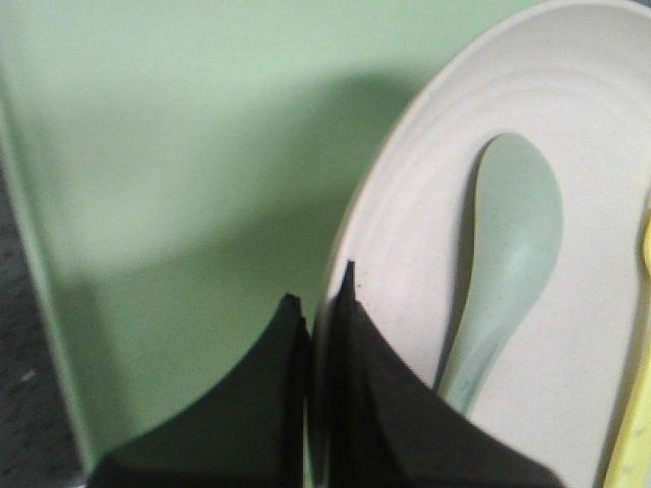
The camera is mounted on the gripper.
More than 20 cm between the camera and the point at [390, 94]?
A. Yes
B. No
A.
